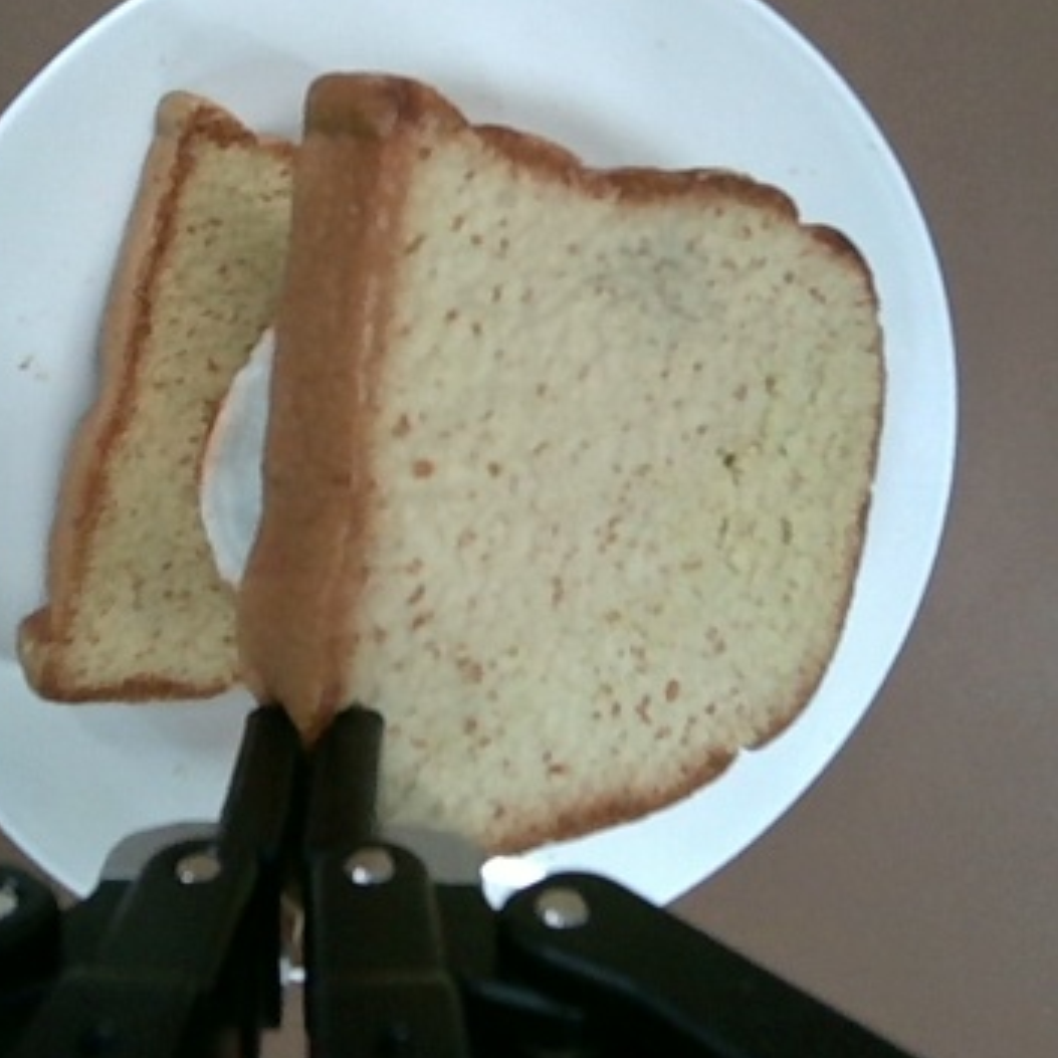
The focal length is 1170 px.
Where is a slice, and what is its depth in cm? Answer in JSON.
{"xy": [580, 405], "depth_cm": 17.2}
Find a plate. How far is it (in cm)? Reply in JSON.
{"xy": [559, 22], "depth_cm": 23.2}
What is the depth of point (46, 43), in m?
0.234
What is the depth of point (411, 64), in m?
0.227
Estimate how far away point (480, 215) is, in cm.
15.6
